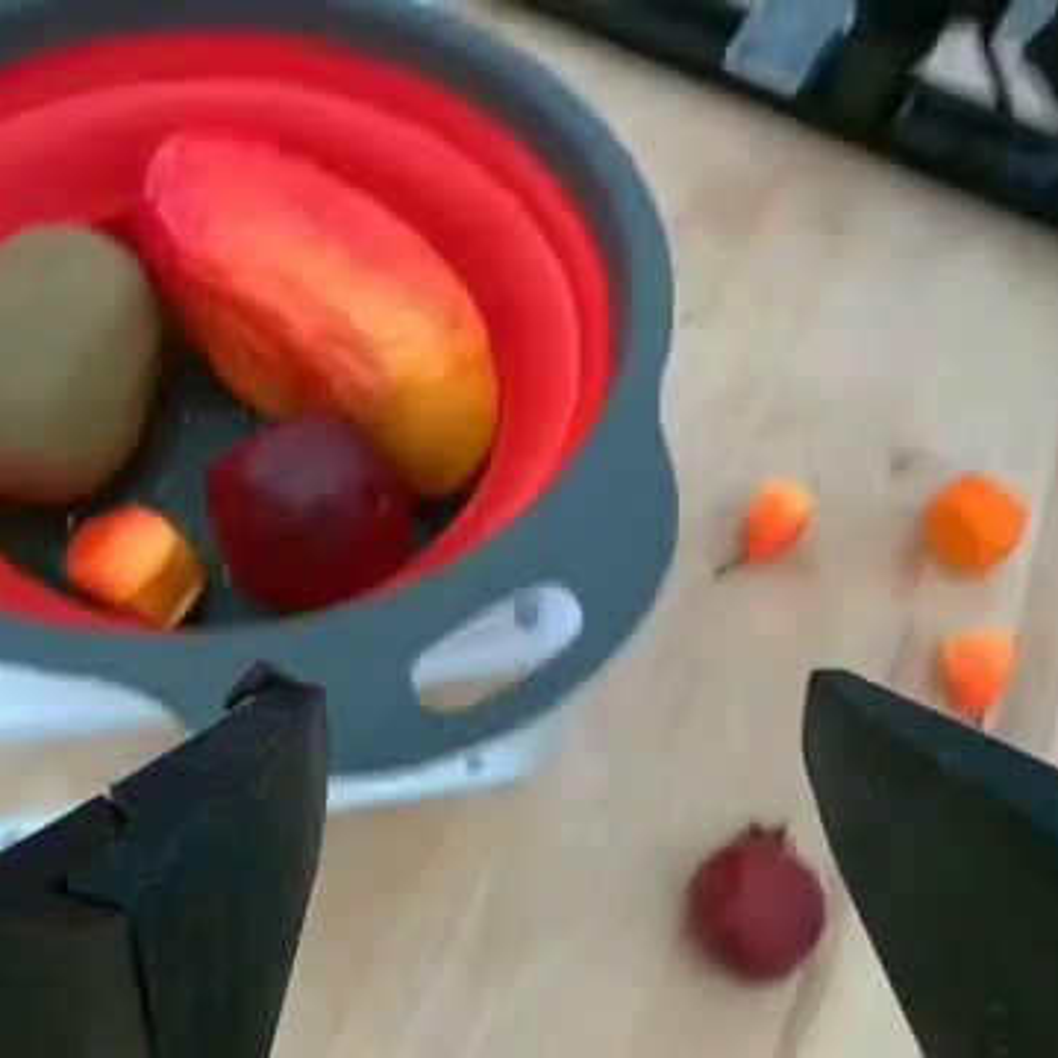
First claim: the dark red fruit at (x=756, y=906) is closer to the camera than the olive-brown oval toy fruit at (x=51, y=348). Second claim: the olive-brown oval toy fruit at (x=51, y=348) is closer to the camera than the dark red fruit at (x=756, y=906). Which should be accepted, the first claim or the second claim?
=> the second claim
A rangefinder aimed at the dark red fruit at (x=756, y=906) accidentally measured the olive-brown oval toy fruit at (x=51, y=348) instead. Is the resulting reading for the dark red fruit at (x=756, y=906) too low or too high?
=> too low
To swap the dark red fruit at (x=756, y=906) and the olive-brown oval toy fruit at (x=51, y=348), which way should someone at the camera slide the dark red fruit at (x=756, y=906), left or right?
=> left
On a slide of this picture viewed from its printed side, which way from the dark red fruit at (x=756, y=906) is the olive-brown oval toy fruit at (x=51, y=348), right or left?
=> left
